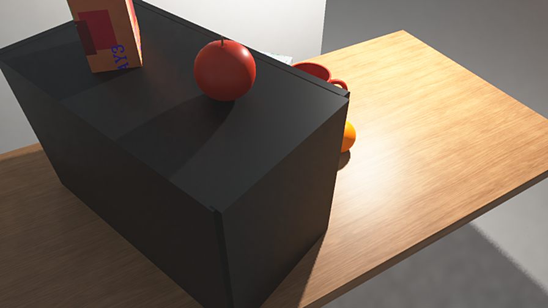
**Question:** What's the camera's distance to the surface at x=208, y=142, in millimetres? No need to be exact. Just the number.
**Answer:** 405

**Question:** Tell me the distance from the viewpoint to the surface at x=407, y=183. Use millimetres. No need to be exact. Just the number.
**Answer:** 697

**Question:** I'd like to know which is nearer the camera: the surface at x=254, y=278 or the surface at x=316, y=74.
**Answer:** surface at x=254, y=278

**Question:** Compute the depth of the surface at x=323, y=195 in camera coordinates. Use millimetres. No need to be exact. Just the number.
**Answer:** 538

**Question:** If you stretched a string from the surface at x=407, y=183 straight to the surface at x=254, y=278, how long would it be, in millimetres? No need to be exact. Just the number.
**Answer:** 346

